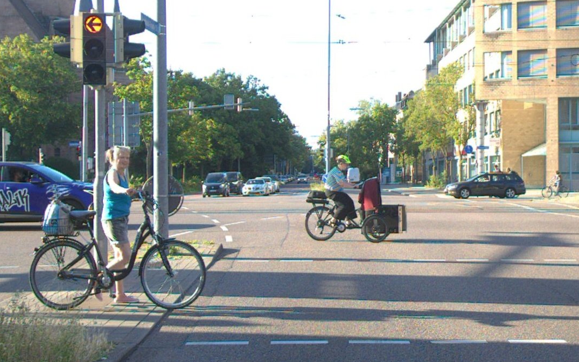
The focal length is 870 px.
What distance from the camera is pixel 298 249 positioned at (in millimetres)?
15452

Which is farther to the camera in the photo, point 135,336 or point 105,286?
point 105,286

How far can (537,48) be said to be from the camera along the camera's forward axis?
6474 cm

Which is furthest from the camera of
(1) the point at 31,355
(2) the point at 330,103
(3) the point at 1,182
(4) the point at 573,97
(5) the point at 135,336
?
(4) the point at 573,97

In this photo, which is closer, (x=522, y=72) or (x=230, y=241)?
(x=230, y=241)

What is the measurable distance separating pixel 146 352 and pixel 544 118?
239ft

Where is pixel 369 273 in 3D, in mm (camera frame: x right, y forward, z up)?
(1116, 12018, -1228)

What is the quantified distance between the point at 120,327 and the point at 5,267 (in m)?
6.24

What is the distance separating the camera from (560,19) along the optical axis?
64.2 metres

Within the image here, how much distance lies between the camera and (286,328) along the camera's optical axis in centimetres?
822

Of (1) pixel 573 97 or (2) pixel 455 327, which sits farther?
(1) pixel 573 97

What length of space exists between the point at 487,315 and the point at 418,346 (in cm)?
164

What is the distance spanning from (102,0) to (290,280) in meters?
4.08

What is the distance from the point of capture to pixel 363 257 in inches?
555

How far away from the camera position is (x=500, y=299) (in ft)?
31.7

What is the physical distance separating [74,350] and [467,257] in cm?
859

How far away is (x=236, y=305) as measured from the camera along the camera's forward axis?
31.5 feet

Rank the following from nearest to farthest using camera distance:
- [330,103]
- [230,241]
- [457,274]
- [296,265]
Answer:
[457,274] < [296,265] < [230,241] < [330,103]

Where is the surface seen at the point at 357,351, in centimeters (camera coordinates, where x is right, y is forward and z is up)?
(57, 726, -136)

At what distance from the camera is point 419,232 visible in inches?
738

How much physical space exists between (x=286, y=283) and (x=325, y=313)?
7.53 ft

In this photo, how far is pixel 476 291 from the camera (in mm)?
10322

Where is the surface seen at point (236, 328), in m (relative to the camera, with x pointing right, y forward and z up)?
(-0.49, 8.22, -1.32)
